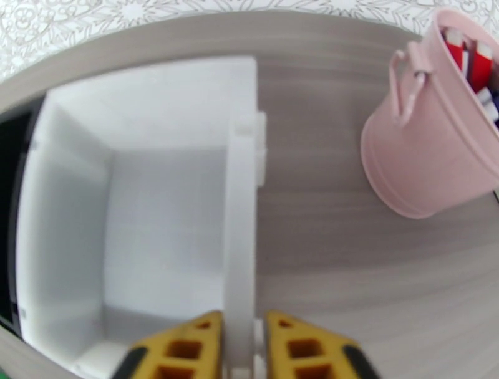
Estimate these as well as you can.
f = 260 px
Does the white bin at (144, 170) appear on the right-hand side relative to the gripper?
Nope

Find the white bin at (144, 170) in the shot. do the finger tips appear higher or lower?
The finger tips are lower in the shot.

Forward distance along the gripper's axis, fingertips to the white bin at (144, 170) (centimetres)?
10.5 centimetres in the pointing direction.

